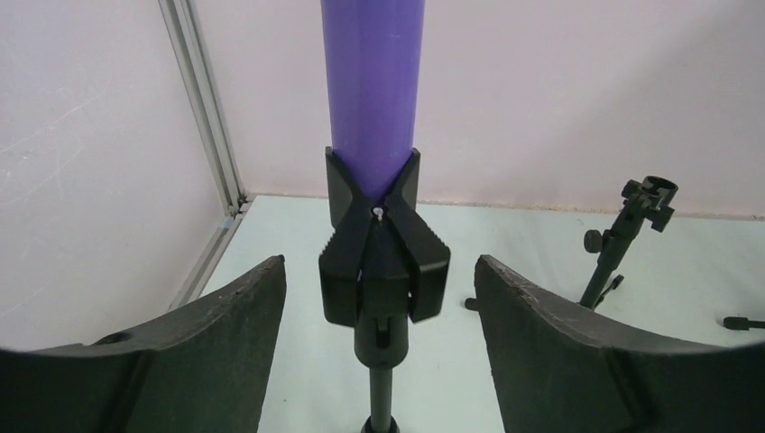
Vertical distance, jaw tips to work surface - 27.6cm
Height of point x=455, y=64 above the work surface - 21.9cm
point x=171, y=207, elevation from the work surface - 6.7cm
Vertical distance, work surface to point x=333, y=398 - 0.0cm
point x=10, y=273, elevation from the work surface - 15.4cm
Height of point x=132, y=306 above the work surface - 1.8cm
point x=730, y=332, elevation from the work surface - 0.0cm
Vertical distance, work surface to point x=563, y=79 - 20.4cm
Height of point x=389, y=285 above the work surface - 29.9cm
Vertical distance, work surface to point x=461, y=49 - 23.8cm
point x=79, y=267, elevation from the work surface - 11.1cm
